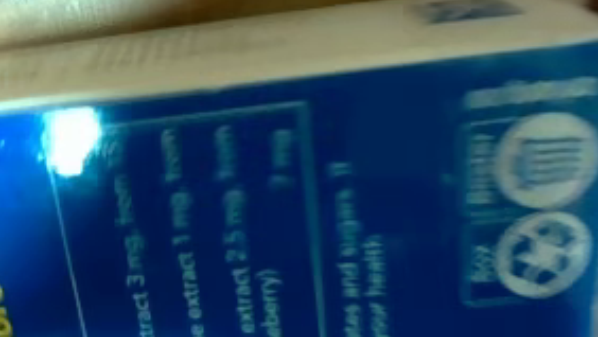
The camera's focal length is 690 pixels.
Estimate the distance between the camera and the spot at (183, 3).
83 millimeters

How far into the scene is the spot at (15, 7), counting from the camera?
80 millimeters

How far apart, point to point, are the spot at (183, 3) and the spot at (219, 318)?
40 millimeters

